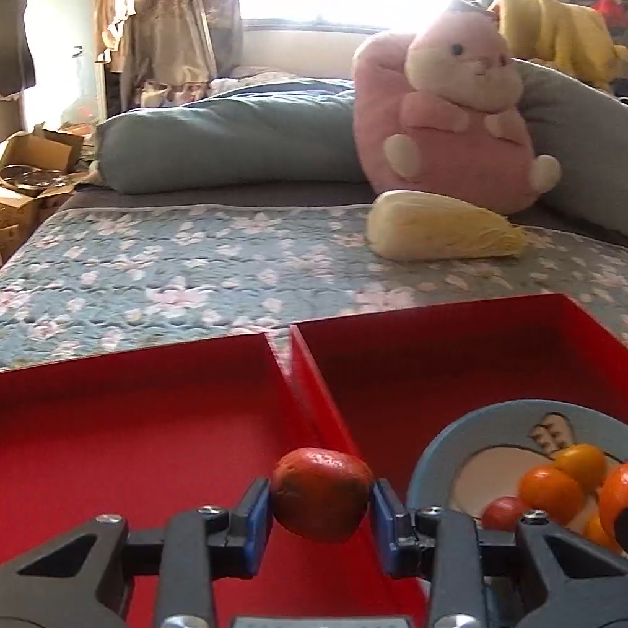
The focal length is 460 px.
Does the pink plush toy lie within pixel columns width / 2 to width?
yes

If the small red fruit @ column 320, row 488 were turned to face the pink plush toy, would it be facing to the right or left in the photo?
right

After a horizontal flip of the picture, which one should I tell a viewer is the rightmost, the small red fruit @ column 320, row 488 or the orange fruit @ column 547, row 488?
the small red fruit

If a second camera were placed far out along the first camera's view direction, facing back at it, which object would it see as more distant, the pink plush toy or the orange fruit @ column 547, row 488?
the orange fruit

